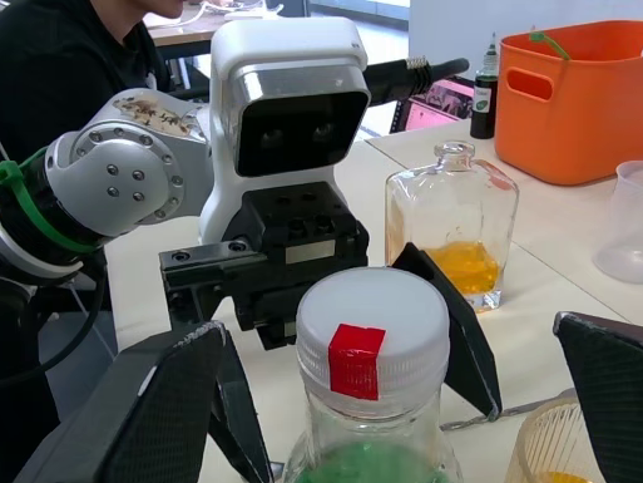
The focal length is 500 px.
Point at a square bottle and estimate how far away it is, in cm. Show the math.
Pixel: (454, 238)
Edge pixels: (385, 210), (512, 234)
Span in the image = √((512 − 385)² + (234 − 210)²) = 129 px
Actual span ≈ 10.1 cm
Distance from the camera = focal length × actual span ÷ span in the image = 500 × 10.1 ÷ 129 = 39.1 cm
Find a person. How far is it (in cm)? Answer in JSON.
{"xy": [68, 50], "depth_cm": 82.4}
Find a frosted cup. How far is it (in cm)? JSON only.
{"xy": [638, 220], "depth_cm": 42.7}
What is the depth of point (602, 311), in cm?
42.3
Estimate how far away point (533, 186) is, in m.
0.617
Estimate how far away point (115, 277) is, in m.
0.470
